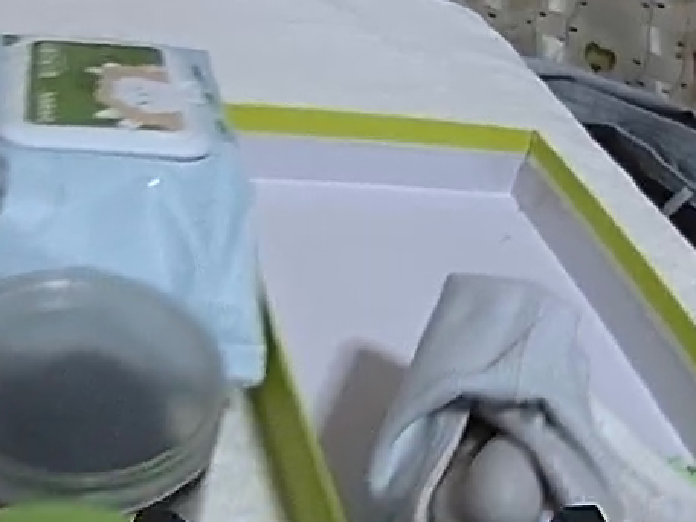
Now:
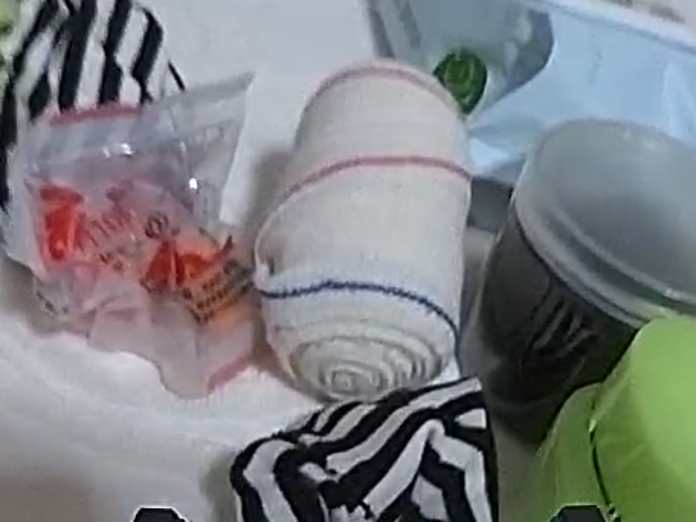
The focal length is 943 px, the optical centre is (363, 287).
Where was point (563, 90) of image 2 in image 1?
[22, 238]
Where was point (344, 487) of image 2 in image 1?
out of view
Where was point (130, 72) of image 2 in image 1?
out of view
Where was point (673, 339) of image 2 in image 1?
out of view
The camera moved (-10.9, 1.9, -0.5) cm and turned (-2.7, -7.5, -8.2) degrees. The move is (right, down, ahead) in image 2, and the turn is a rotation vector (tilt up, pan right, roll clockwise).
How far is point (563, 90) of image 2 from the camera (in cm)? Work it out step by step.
In image 1: (22, 238)
Lens distortion: too large to triangulate
Depth by eye ≈ 24.8 cm
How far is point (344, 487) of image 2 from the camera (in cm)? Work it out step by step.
In image 1: out of view, so can't triangulate
Depth by eye ≈ 16.3 cm
